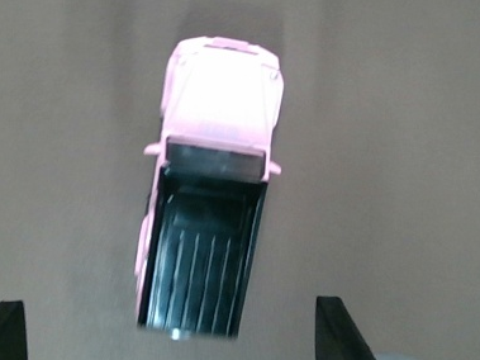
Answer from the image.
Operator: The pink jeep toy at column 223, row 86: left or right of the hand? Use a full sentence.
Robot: The pink jeep toy at column 223, row 86 is positioned to the gripper's right.
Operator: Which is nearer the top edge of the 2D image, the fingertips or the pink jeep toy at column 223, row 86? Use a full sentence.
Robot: The pink jeep toy at column 223, row 86 is closer to the top edge than the fingertips.
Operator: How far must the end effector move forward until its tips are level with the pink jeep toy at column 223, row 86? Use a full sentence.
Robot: The forward offset of the pink jeep toy at column 223, row 86 from the gripper's fingertips along the approach axis is 1.3 in.
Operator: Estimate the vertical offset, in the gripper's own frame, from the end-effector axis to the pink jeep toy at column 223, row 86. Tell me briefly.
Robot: The gripper should go 2.9 in up.
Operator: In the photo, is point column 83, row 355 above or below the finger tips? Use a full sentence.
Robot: In the photo, point column 83, row 355 is below the finger tips.
